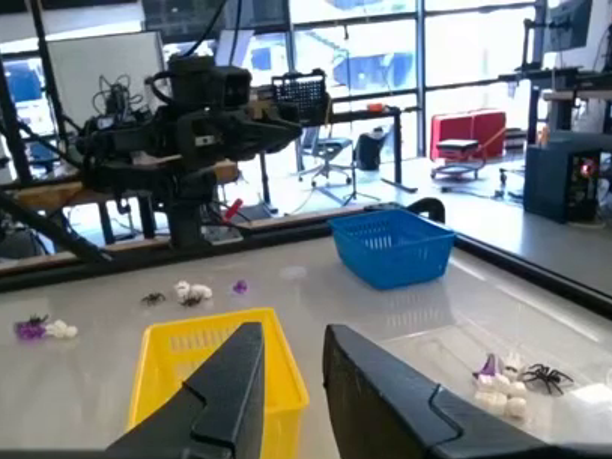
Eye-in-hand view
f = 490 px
1. Which horizontal direction in the frame should the gripper slide to line up with the yellow basket at (179, 343)?
left
2. Tell me the move, in the camera's own directions (left/right, up/down, forward/back), that brings the yellow basket at (179, 343) to where the black spider at (540, 373) is. Measure in centimeters. Count left and up and forward as positive.
(-28.9, -1.8, -4.2)
